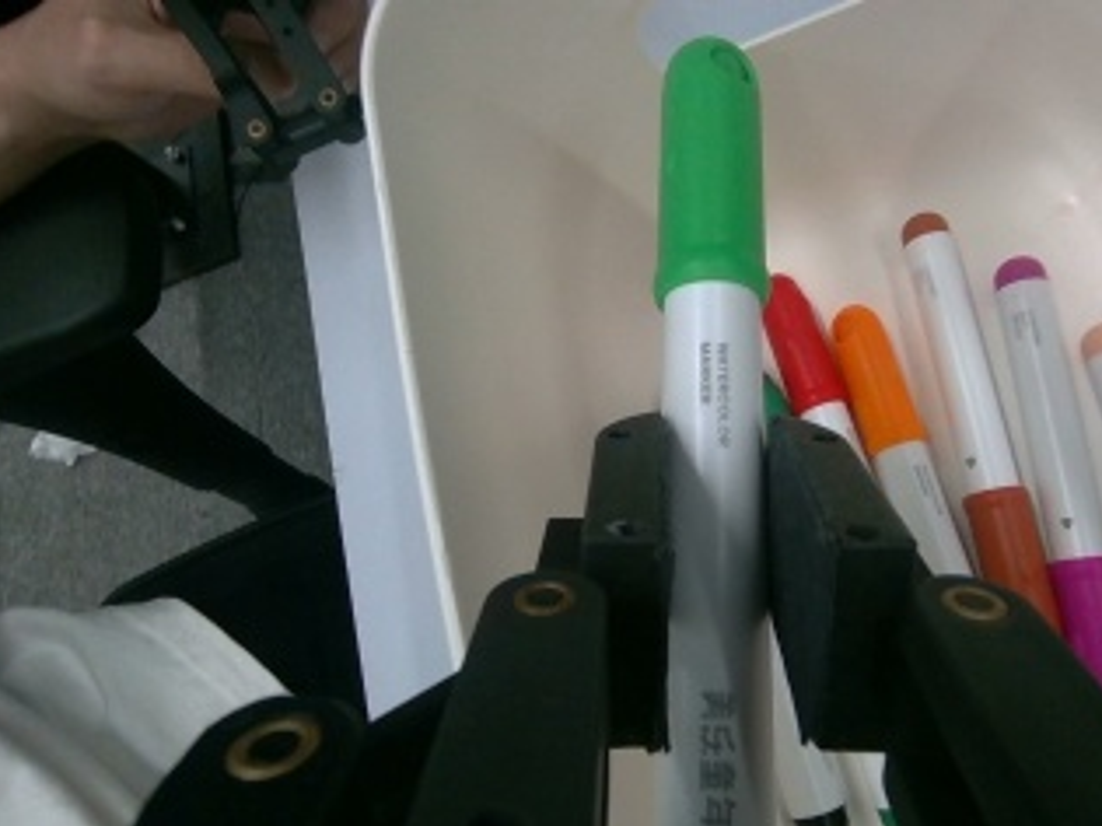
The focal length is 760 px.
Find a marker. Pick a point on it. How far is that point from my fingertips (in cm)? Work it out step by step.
Where the fingertips would meet: at (700, 464), depth ≈ 11.2 cm
Marker: at (1079, 551), depth ≈ 19.6 cm
Ahead = object depth - fingertip depth = 19.6 - 11.2 = 8.4 cm
Right of the fingertips ≈ 10.5 cm
Down from the fingertips ≈ 2.8 cm
Straight-line distance = sqrt(ahead^2 + right^2 + down^2) = sqrt(8.4^2 + 10.5^2 + 2.8^2) = 13.7 cm
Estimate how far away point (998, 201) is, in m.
0.236
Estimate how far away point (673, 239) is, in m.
0.116
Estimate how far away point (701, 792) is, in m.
0.084
